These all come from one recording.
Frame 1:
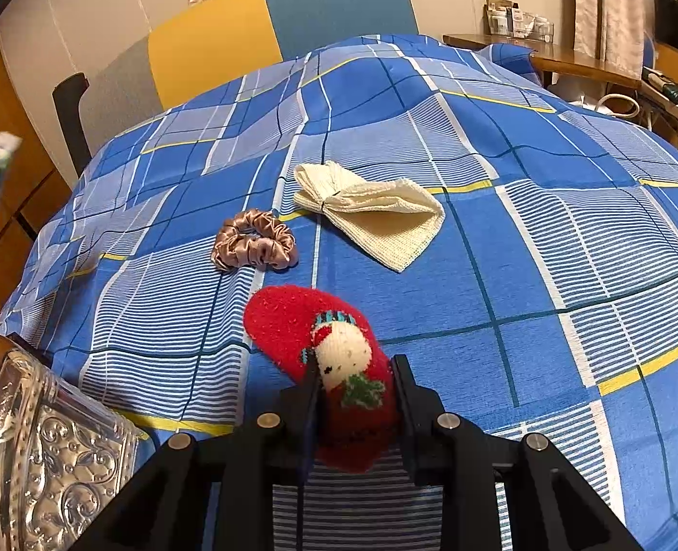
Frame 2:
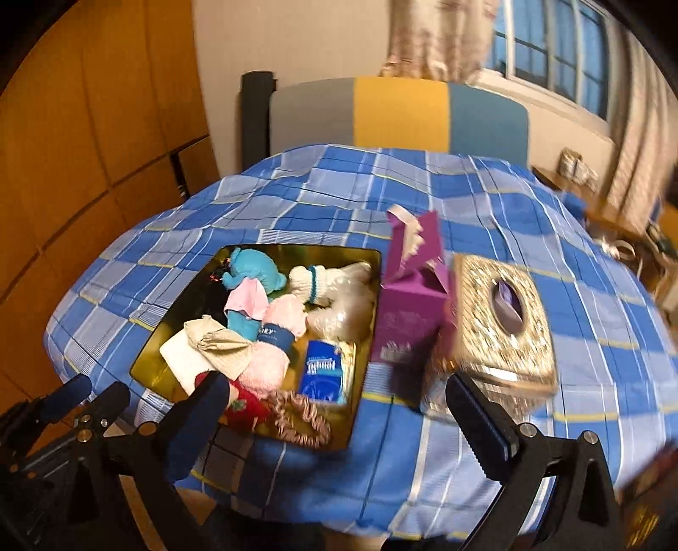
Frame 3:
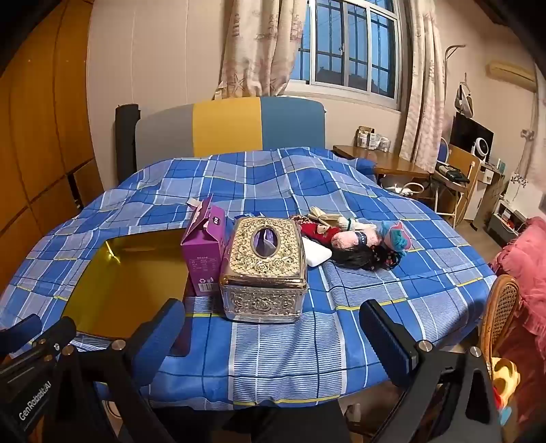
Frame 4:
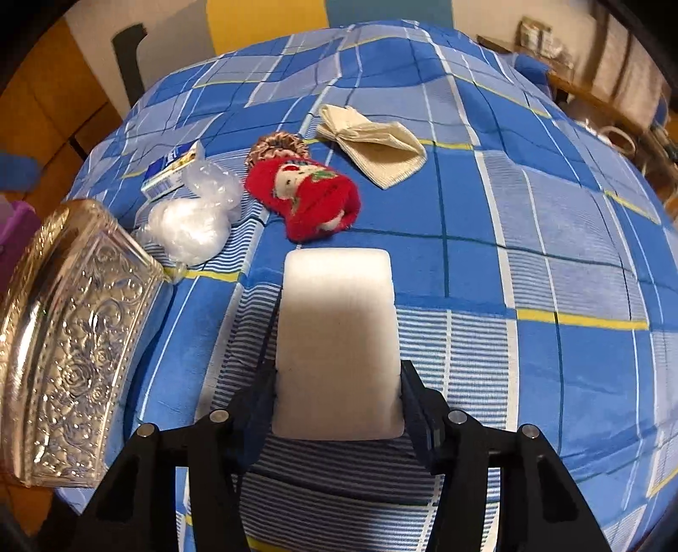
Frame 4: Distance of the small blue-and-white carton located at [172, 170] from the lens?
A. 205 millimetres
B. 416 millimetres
A
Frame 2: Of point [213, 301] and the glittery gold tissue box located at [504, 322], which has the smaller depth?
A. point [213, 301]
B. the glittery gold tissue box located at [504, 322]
B
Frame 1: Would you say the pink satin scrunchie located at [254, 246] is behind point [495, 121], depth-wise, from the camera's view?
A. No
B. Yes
A
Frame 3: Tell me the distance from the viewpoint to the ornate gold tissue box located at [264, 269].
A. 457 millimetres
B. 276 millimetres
B
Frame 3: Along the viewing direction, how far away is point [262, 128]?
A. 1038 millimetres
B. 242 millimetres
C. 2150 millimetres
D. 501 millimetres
A
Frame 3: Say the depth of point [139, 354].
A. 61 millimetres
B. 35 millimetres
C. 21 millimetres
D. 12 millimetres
A
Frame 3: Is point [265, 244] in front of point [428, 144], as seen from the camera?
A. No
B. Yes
B
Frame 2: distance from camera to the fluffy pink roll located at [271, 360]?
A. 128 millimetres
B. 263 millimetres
B
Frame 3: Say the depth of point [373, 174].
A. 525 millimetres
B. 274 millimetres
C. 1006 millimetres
C
